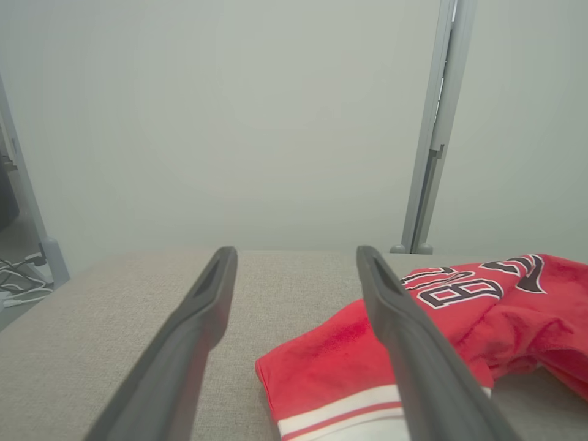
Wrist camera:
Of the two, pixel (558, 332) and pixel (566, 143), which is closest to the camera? Pixel (558, 332)
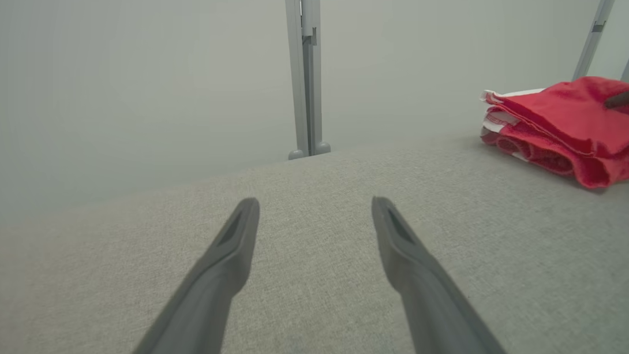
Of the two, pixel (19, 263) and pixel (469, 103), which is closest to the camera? Pixel (19, 263)
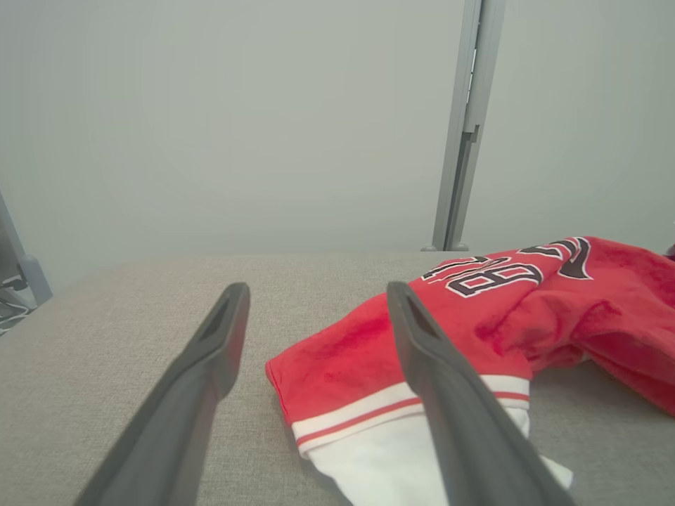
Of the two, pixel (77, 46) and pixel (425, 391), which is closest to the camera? Pixel (425, 391)
